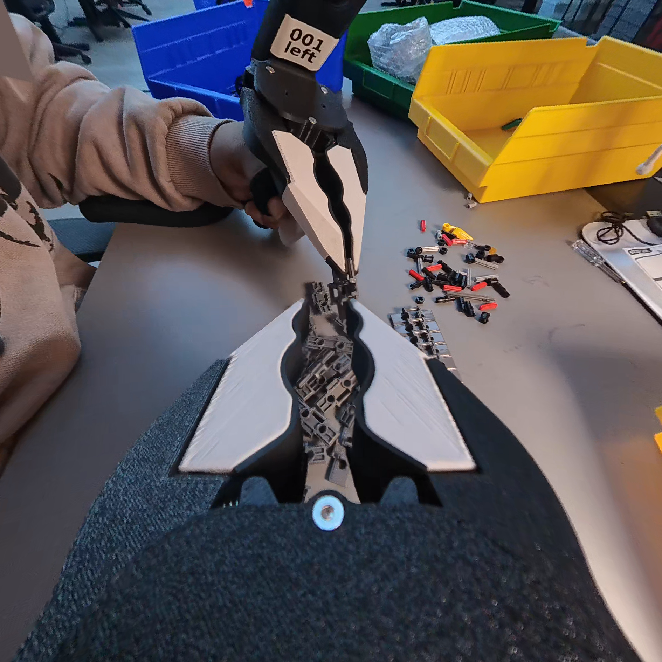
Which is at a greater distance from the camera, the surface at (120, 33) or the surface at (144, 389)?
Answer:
the surface at (120, 33)
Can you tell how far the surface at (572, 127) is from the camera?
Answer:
28.1 cm
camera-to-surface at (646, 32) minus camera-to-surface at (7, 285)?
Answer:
293.2 cm
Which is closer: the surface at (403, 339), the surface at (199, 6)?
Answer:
the surface at (403, 339)
